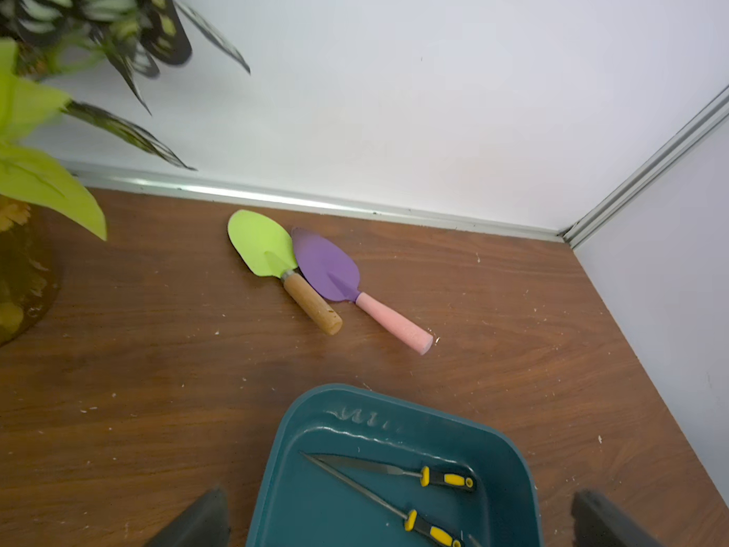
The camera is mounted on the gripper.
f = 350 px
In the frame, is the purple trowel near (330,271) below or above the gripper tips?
Above

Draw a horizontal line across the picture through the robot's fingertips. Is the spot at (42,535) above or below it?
Below

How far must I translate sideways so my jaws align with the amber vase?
Left: 0.286 m

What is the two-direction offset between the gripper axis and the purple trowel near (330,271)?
Left: 0.081 m, then down: 0.084 m

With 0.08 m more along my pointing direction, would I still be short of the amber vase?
Yes

